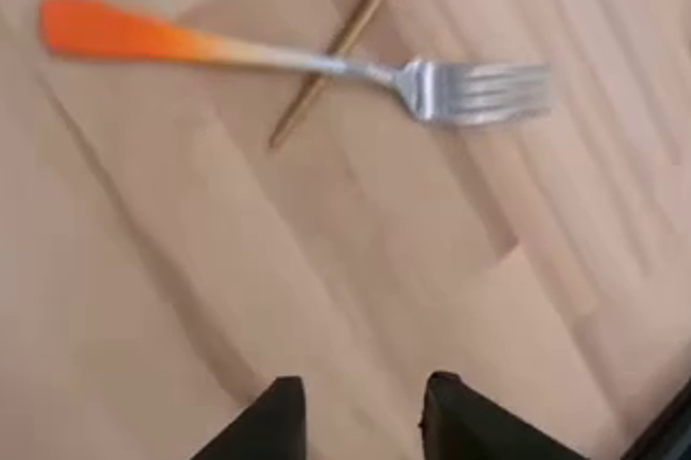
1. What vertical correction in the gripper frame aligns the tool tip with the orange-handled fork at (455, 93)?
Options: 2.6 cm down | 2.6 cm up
2.6 cm up
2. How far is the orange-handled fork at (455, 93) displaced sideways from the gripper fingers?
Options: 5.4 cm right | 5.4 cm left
5.4 cm right
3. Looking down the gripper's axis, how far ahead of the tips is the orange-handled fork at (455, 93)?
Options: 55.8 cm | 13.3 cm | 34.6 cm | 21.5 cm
21.5 cm
